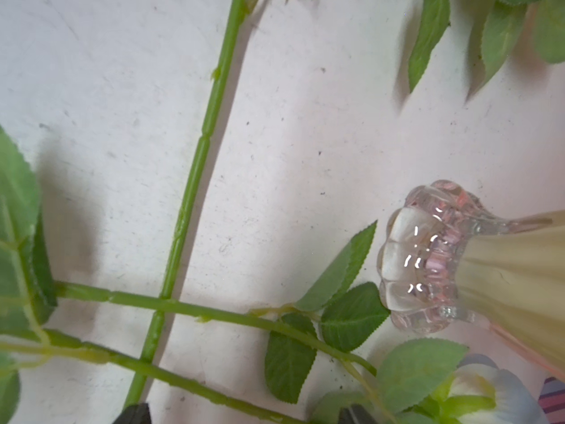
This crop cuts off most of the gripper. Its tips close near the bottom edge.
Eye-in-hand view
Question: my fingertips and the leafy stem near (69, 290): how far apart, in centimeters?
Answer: It measures 7.9 cm.

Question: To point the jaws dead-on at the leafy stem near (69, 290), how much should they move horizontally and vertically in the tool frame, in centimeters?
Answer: You'd move 6.8 cm to the left and 2.6 cm up.

